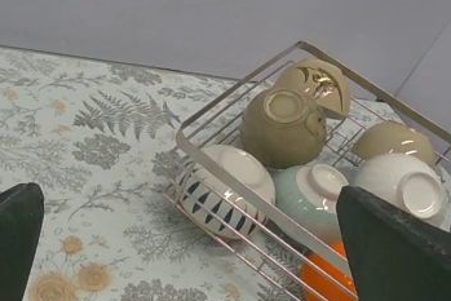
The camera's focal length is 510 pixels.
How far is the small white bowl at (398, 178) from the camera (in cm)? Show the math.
Actual span ≈ 9.8 cm
Opposite edges: (366, 161), (445, 202)
Span in the image = sqrt((445 - 366)^2 + (202 - 161)^2) = 89 px
Depth = focal length * actual span / span in the image = 510 * 9.8 / 89 = 56.2 cm
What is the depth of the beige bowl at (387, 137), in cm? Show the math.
Actual span ≈ 9.2 cm
Opposite edges: (359, 138), (431, 145)
Span in the image = sqrt((431 - 359)^2 + (145 - 138)^2) = 72 px
Depth = focal length * actual span / span in the image = 510 * 9.2 / 72 = 65.2 cm
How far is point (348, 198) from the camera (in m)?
0.143
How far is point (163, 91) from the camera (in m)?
0.739
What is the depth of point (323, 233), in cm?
55.4
